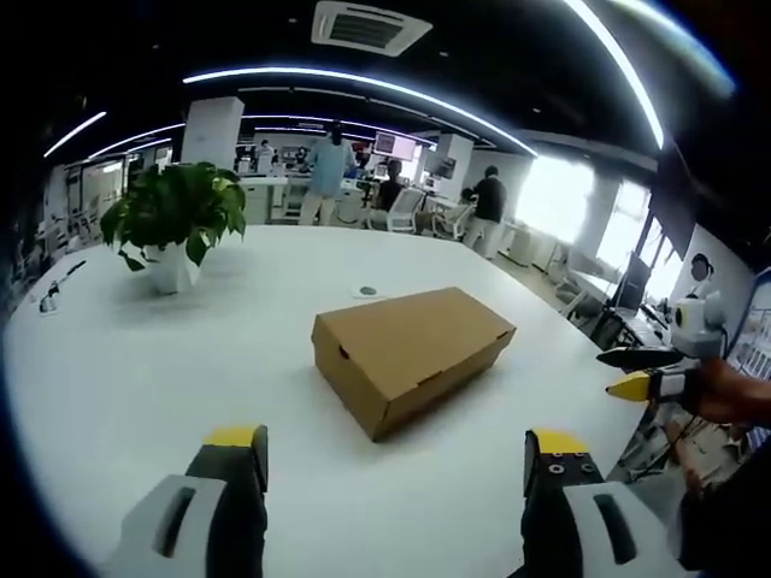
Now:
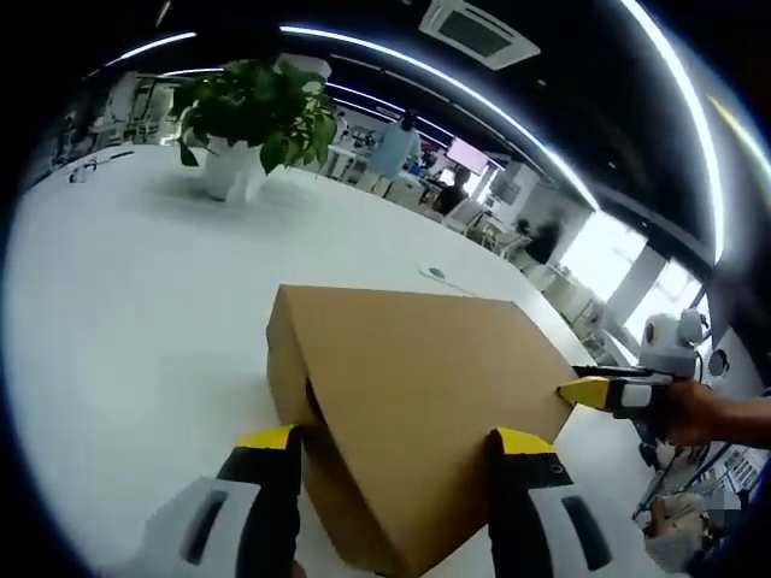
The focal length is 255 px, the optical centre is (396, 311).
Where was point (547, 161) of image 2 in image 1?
[476, 125]
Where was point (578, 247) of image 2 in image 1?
[528, 197]
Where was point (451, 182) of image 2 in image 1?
[385, 176]
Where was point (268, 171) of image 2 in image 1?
[199, 261]
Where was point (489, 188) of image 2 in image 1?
[425, 169]
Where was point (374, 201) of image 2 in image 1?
[309, 235]
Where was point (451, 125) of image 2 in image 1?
[373, 119]
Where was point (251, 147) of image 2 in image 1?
[179, 245]
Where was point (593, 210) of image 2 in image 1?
[534, 157]
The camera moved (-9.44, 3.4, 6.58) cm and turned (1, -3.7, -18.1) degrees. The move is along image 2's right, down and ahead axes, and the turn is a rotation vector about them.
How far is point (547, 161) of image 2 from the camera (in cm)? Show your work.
Match in image 1: (476, 125)
Lens distortion: too large to triangulate
Depth by eye ≈ 345.5 cm
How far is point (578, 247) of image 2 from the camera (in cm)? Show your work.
Match in image 1: (528, 197)
Lens distortion: too large to triangulate
Depth by eye ≈ 380.8 cm
